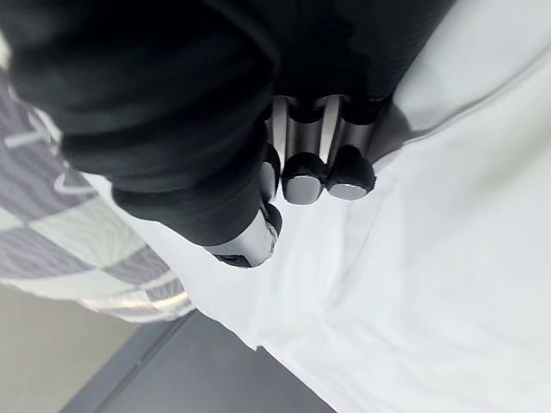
The camera is separated from the surface at (260, 214) by 8.1 centimeters.
The surface at (546, 148) lies at roughly 8.5 centimeters from the camera.
From the viewpoint of this photo, the surface at (424, 155) is 11.0 centimeters away.
Out of the surface at (138, 215) and the surface at (496, 116), the one further from the camera is the surface at (496, 116).
Looking through the camera, the surface at (343, 253) is about 17.9 centimeters away.
The camera is separated from the surface at (320, 25) by 5.7 centimeters.
The actual distance between the surface at (496, 116) and the surface at (320, 25) is close to 7.3 centimeters.
